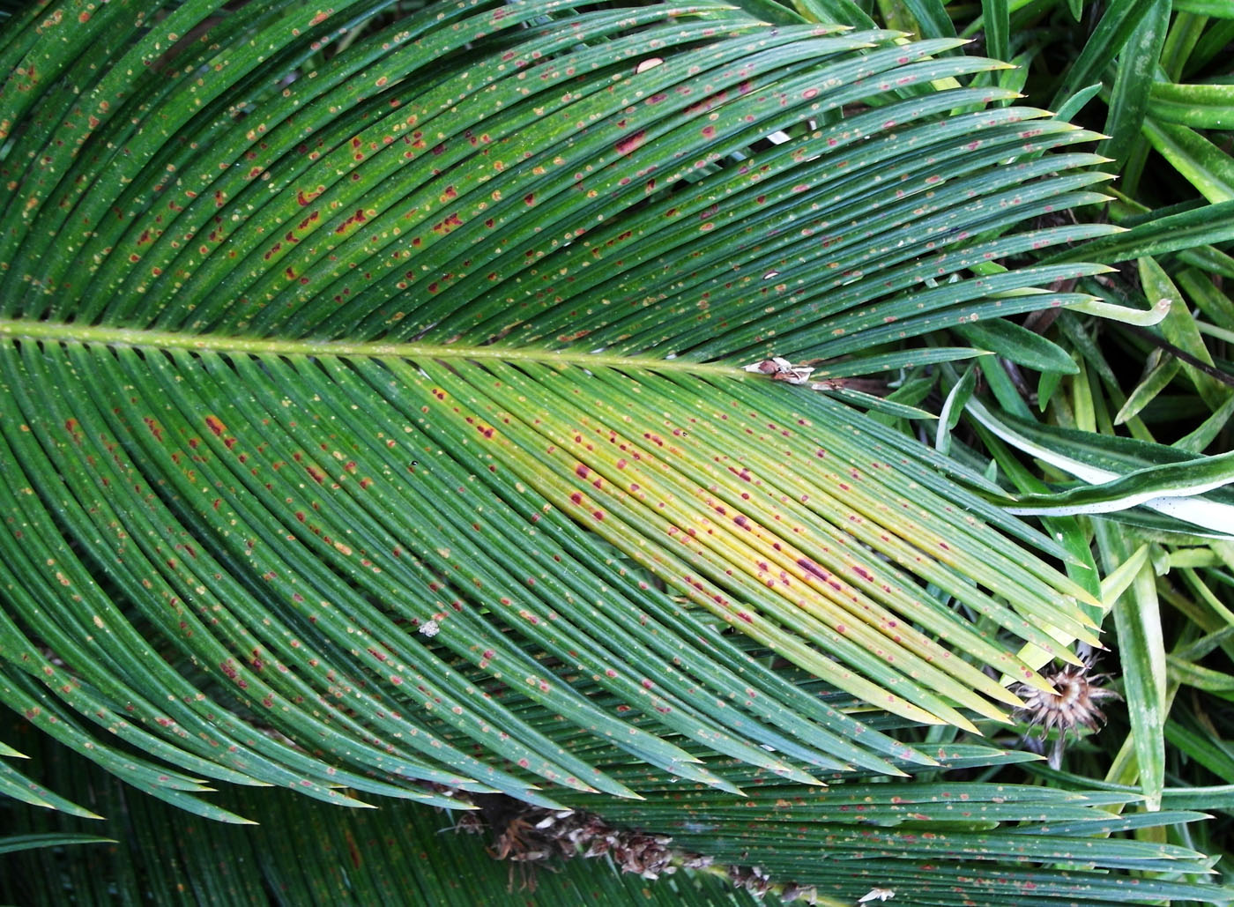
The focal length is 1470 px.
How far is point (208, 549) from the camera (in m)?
0.48
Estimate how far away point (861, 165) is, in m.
0.49
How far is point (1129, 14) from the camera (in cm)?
53.0
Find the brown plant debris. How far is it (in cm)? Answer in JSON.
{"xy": [1065, 703], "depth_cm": 55.3}
